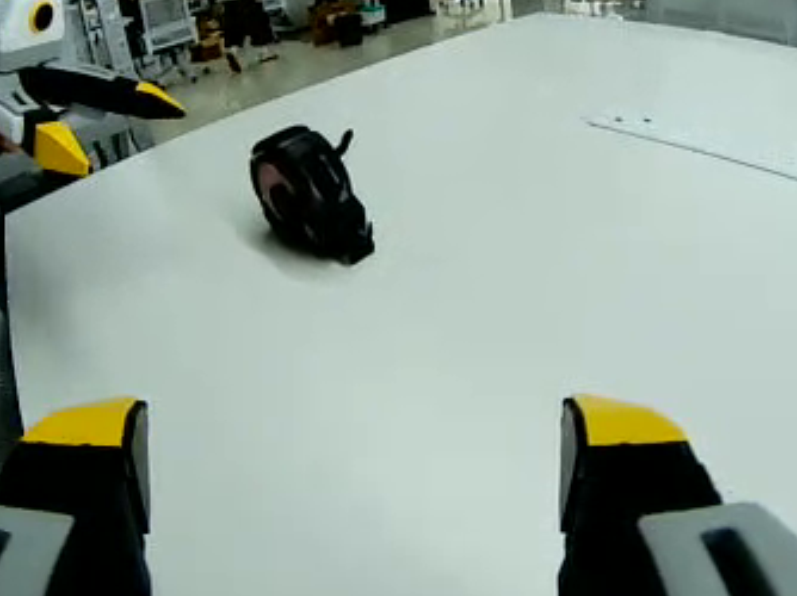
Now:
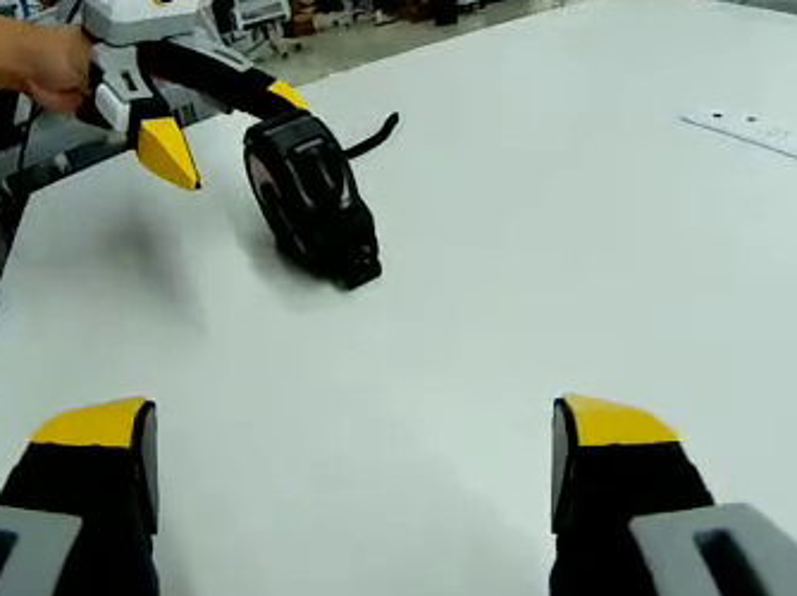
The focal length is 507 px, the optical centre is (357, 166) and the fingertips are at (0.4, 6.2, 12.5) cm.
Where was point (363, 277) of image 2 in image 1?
[360, 262]
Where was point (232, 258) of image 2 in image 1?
[242, 252]
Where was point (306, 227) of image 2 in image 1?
[316, 219]
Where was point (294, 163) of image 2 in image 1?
[306, 166]
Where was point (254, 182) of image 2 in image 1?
[260, 186]
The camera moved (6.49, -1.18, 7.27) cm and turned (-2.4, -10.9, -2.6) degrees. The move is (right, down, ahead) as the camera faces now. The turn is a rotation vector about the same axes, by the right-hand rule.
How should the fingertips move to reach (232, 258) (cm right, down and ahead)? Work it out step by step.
Same point in image 1: (242, 252)
Lens distortion: small
With the camera's turn undone = (242, 252) rotated by (2.4, 10.9, 2.6) degrees = (338, 225)
Parallax in x = 338 - 232 = 106 px
Pixels from centre = 338 - 357 = -19 px
Depth = (focal length × move right - pixels from centre × move ahead) / parallax = (507 × 6.49 - (-19) × 7.27) / 106 = (3290.43 - (-138.13)) / 106 = 3428.56 / 106 = 32.3 cm
Right of the camera ≈ -8.2 cm
Down from the camera ≈ 6.1 cm
From the fingertips = (right, down, depth) - fingertips = (-8.2, 6.1, 32.3) - (0.4, 6.2, 12.5) = (-8.6, -0.1, 19.8) cm
Between the fingers? no
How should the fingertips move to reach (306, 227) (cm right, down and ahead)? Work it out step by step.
Same point in image 1: (316, 219)
Lens distortion: small
With the camera's turn undone = (316, 219) rotated by (2.4, 10.9, 2.6) degrees = (411, 198)
Parallax in x = 411 - 306 = 105 px
Pixels from centre = 411 - 357 = 54 px
Depth = (focal length × move right - pixels from centre × move ahead) / parallax = (507 × 6.49 - 54 × 7.27) / 105 = (3290.43 - 392.58) / 105 = 2897.85 / 105 = 27.6 cm
Right of the camera = (x - centre x) × depth / focal length = (306 - 357) × 27.6 / 507 = -2.8 cm
Down from the camera = (y - centre y) × depth / focal length = (227 - 166) × 27.6 / 507 = 3.3 cm
From the fingertips = (right, down, depth) - fingertips = (-2.8, 3.3, 27.6) - (0.4, 6.2, 12.5) = (-3.2, -2.9, 15.1) cm
Between the fingers? no
